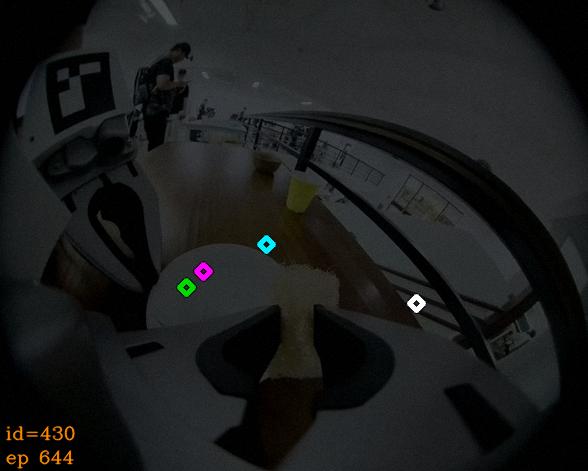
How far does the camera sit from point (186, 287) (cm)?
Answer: The distance between the camera and point (186, 287) comes out to 12.5 centimeters.
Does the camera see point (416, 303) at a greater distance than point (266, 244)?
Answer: Yes
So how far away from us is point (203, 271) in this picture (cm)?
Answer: Point (203, 271) appears at a camera distance of 14.6 centimeters.
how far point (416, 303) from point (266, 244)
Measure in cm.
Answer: A straight line from point (416, 303) to point (266, 244) would be 203.6 centimeters long.
